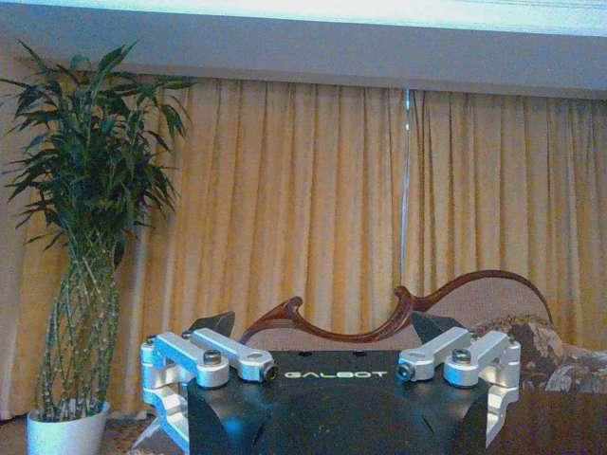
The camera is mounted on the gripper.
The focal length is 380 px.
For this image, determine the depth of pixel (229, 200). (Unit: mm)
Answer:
Close to 2516 mm.
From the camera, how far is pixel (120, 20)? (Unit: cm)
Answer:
189.6 cm.
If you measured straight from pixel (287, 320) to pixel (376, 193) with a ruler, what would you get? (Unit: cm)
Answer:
Looks like 110.2 cm.
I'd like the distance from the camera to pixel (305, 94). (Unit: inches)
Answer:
102.9 in, roughly.
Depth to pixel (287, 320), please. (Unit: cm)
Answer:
Pixel (287, 320) sits about 192.7 cm away.
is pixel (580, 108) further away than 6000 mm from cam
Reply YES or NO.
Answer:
NO
